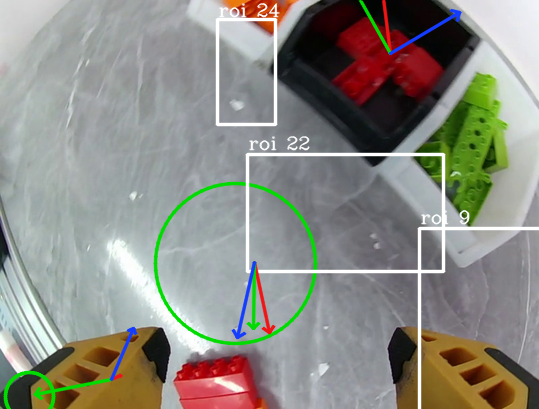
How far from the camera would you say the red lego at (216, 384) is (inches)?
7.4
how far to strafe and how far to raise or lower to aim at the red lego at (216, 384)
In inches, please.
left 2.0, then down 5.0
